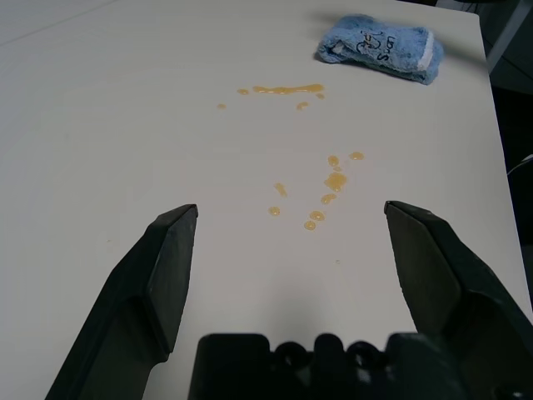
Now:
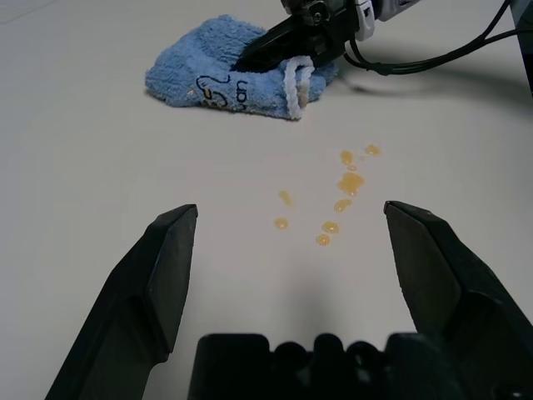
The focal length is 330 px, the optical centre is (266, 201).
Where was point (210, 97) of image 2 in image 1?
moved
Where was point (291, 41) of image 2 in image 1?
moved
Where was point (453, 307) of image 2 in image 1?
on the gripper
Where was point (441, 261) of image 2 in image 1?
on the gripper
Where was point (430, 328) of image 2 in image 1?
on the gripper
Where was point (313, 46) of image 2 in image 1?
moved
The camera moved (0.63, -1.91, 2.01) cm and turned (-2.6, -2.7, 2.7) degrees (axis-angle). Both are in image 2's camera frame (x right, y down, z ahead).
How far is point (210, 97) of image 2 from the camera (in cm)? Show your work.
In image 1: it moved, so can't triangulate
Estimated depth ≈ 29.8 cm
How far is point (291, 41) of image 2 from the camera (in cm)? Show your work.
In image 1: it moved, so can't triangulate
Estimated depth ≈ 29.4 cm
